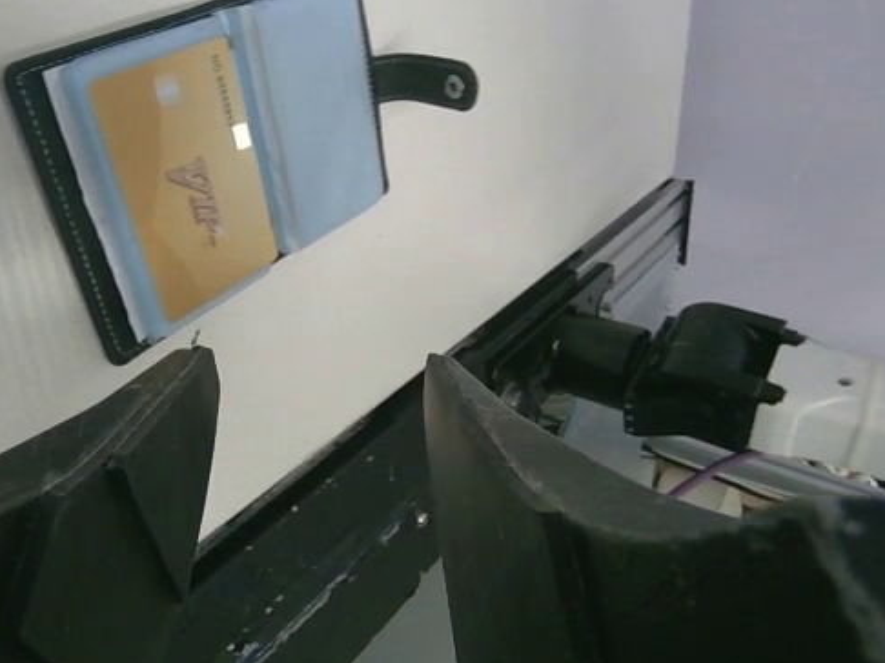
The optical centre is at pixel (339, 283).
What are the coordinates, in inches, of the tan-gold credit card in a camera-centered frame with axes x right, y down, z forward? (-2.1, -2.2, 9.0)
